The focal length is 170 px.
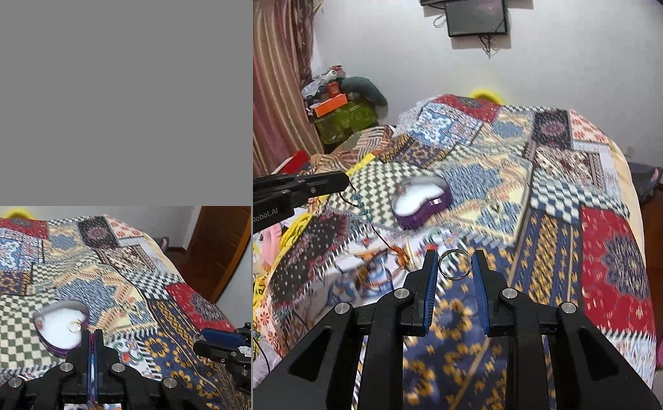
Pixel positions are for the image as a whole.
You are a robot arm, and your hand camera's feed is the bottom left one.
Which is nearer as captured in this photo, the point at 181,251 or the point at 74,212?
the point at 74,212

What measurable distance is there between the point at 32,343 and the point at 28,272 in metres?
0.269

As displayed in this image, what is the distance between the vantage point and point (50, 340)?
24.2 centimetres

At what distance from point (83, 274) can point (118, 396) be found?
1.213 ft

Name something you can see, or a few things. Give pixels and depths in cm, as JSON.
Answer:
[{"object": "purple heart-shaped box", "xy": [62, 327], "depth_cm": 26.6}]

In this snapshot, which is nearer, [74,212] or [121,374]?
[121,374]

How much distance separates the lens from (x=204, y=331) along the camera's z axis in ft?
0.610

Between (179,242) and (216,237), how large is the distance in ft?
1.936

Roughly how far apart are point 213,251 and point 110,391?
2.129 metres

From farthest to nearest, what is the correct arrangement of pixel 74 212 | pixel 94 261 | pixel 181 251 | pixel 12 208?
pixel 181 251, pixel 74 212, pixel 12 208, pixel 94 261

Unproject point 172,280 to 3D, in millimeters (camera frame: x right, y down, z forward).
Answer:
(136, -75, 457)

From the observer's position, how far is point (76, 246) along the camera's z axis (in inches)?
22.92

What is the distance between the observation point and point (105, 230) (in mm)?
690

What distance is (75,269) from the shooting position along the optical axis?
1.355 feet

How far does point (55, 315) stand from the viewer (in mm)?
276

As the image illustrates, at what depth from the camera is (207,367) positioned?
24.4 cm

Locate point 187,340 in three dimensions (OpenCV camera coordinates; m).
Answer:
(0.120, 0.062, 0.295)

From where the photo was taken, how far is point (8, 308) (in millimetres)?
285
